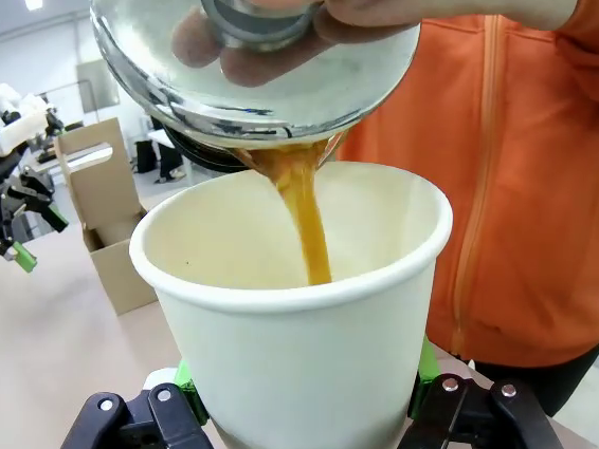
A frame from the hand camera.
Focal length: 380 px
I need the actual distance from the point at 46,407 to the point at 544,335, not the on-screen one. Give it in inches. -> Roughly 19.0in
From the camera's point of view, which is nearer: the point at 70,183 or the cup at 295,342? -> The cup at 295,342
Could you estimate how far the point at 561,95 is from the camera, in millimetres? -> Roughly 226mm
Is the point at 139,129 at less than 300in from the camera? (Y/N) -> Y
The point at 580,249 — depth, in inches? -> Roughly 9.8in
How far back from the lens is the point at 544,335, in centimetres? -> Roughly 29.4cm
